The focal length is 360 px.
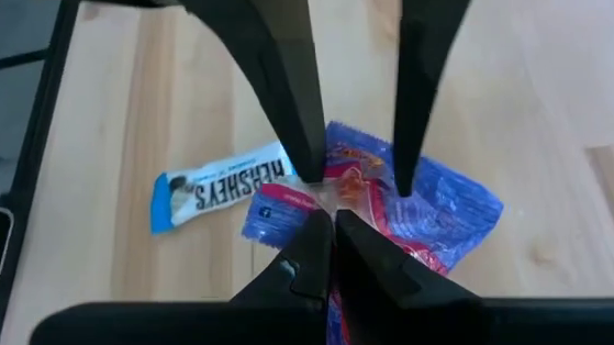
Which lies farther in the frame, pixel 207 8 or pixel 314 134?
pixel 314 134

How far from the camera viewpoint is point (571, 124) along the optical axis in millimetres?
172

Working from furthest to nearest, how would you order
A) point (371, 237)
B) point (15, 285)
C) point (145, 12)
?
point (145, 12) > point (15, 285) > point (371, 237)

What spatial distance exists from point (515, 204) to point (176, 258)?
17.3cm

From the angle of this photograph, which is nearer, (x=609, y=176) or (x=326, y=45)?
(x=609, y=176)

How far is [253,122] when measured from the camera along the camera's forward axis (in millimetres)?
213

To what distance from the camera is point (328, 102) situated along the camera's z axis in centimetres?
20.7

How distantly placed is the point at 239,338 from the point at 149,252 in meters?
0.18

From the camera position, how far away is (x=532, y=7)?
20.0 cm

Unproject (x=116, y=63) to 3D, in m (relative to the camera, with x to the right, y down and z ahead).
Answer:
(-0.140, -0.080, 0.259)

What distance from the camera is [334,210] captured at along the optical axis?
111 millimetres

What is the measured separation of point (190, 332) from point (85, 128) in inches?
10.07

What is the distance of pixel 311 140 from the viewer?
4.45 inches

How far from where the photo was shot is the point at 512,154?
174 millimetres

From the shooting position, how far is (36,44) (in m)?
1.54

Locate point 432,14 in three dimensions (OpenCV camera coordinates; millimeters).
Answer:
(30, -38, 84)

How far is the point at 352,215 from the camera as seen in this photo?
0.325ft

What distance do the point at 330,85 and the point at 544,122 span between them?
0.371 feet

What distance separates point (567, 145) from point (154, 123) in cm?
23.3

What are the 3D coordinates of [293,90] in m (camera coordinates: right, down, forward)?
(-0.004, -0.024, 0.105)

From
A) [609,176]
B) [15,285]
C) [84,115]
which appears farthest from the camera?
[84,115]

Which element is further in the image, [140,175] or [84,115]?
[84,115]
